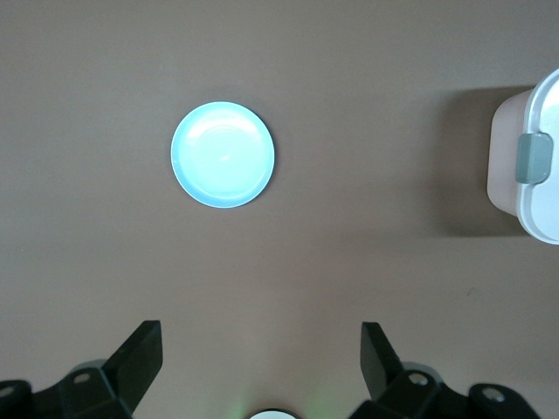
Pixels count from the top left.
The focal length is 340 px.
[request] In the wrist-mounted camera's frame, is an up or a down shift needed to point at the handle? Tell me briefly.
[reply] Up in the wrist-cam view.
[request] what's the side-to-side gap from the fingers to the handle
Tell me briefly.
[reply] Roughly 33.4 centimetres to the right for the handle.
[request] How far does the arm still need to advance before the fingertips are even with the handle? Tell me briefly.
[reply] The handle: 27.9 centimetres.
